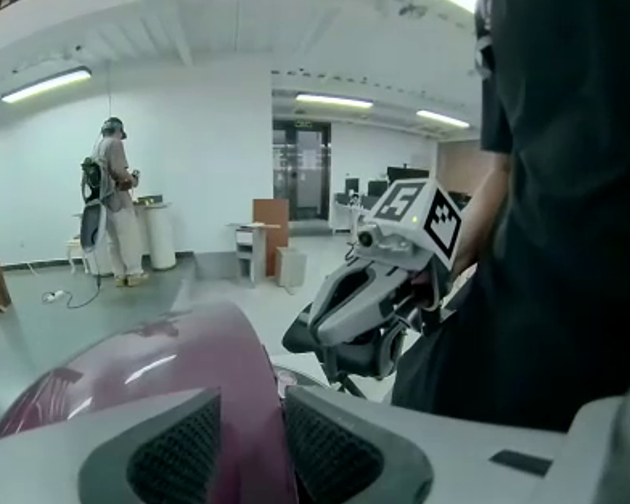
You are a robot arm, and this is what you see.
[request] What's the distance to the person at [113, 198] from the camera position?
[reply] 1.63m from the camera.
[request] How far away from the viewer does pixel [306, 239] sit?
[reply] Estimated at 4.80m.
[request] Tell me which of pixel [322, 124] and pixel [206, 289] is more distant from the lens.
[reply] Pixel [322, 124] is further away.
